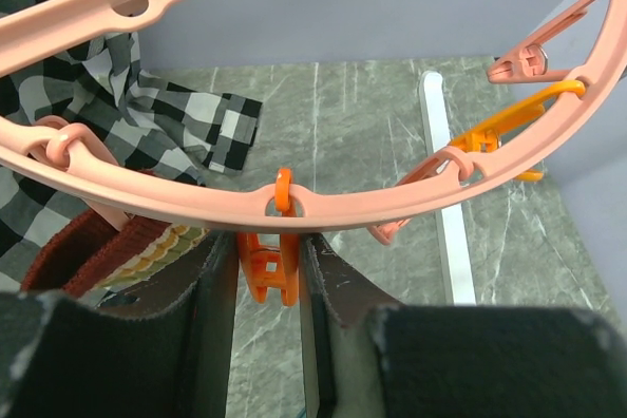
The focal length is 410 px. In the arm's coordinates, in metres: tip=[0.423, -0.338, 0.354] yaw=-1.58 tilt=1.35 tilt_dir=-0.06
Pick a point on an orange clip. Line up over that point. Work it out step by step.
Orange clip: pixel (258, 257)
Going straight down, the gripper lands at: (271, 226)
Gap right in the picture ≈ -0.005 m
Gap up in the picture ≈ -0.012 m
Picture right, in the arm's axes = (cos(yaw), sin(yaw)) = (cos(-1.58), sin(-1.58)) = (-0.009, -1.000)
Picture up, in the arm's axes = (-sin(yaw), cos(yaw)) = (1.000, -0.009)
Move = gap right × picture right + gap up × picture up = -0.005 × (-0.009, -1.000) + (-0.012) × (1.000, -0.009) = (-0.012, 0.005) m
Target = tip + move = (0.423, -0.338) + (-0.012, 0.005) = (0.411, -0.333) m
Length of the move = √((-0.012)² + 0.005²) = 0.013 m
Lined up before the move (within 0.02 m)? 0.013 < 0.02, so yes
